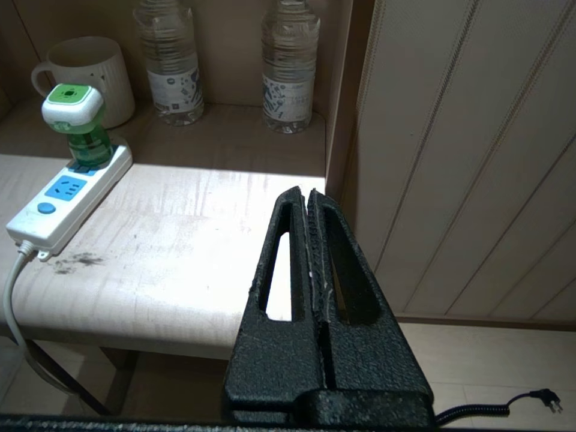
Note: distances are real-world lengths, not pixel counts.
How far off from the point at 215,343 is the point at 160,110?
323mm

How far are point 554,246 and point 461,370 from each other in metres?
0.485

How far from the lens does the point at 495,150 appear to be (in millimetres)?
620

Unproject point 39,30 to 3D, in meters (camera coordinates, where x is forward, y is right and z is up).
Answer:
(0.516, -0.344, 0.257)

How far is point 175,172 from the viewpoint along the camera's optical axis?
0.486m

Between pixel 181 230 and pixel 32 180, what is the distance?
20.7cm

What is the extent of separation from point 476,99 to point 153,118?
462 millimetres

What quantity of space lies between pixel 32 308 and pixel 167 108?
289mm

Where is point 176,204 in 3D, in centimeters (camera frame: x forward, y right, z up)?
(45.3, -13.3, 1.4)

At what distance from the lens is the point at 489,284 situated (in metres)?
0.913

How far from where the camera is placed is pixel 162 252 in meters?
0.408

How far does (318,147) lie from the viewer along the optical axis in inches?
20.25

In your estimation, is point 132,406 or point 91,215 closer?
point 91,215

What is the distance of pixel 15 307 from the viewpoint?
14.57 inches

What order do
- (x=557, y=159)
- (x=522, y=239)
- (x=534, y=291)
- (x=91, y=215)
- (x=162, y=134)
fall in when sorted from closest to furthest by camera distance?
(x=91, y=215) → (x=162, y=134) → (x=557, y=159) → (x=522, y=239) → (x=534, y=291)

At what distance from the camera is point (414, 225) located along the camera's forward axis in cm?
77.5

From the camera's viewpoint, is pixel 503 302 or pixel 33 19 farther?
pixel 503 302

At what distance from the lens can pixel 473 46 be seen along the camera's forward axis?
19.50 inches

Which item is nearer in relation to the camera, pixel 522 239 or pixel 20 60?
pixel 20 60

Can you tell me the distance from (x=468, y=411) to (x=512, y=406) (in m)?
0.119

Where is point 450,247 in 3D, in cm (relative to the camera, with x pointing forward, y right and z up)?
(82.0, 33.8, -6.5)

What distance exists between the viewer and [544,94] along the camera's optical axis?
0.549m

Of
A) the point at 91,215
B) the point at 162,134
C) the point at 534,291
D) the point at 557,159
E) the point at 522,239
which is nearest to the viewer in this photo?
the point at 91,215
